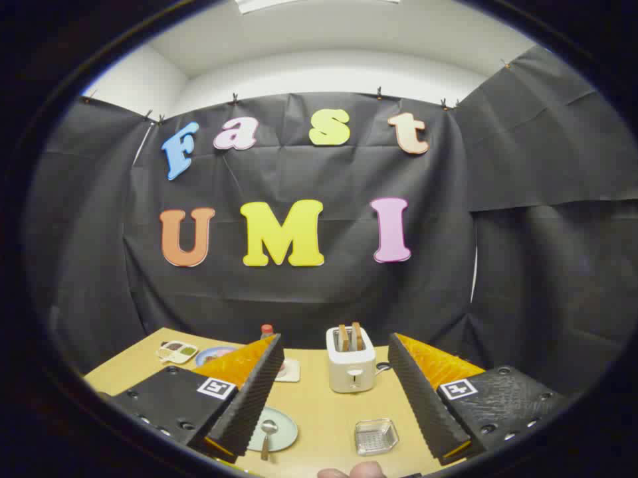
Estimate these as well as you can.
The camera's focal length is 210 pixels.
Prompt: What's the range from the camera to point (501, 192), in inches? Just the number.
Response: 24.7

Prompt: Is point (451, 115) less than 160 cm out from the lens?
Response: yes

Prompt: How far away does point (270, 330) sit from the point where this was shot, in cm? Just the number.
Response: 53.9

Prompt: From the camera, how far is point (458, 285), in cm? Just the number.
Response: 82.9

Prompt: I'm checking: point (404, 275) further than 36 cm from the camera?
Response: yes

